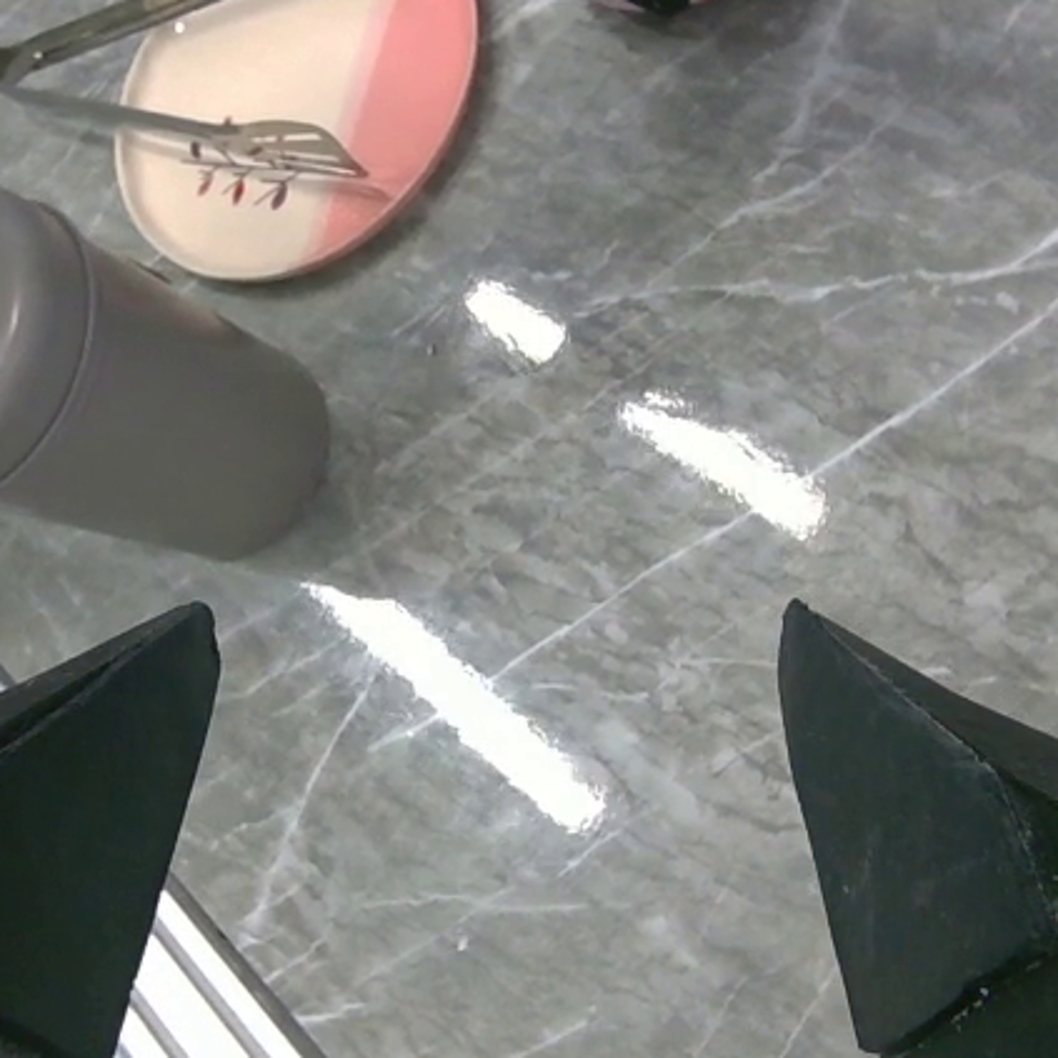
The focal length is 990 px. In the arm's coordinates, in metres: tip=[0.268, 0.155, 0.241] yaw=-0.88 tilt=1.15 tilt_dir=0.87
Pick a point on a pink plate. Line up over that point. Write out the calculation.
Pink plate: at (361, 51)
Where the gripper would land: (752, 701)
Error right in the picture ≈ -0.169 m
Error up in the picture ≈ 0.311 m
Picture right, in the arm's axes = (cos(yaw), sin(yaw)) = (cos(-0.88), sin(-0.88)) = (0.637, -0.771)
Picture up, in the arm's axes = (-sin(yaw), cos(yaw)) = (0.771, 0.637)
Move = error right × picture right + error up × picture up = -0.169 × (0.637, -0.771) + 0.311 × (0.771, 0.637) = (0.132, 0.328) m
New position = tip + move = (0.268, 0.155) + (0.132, 0.328) = (0.400, 0.483) m
Length of the move = √(0.132² + 0.328²) = 0.354 m
Lined up already (within 0.02 m)? 0.354 ≥ 0.02, so no
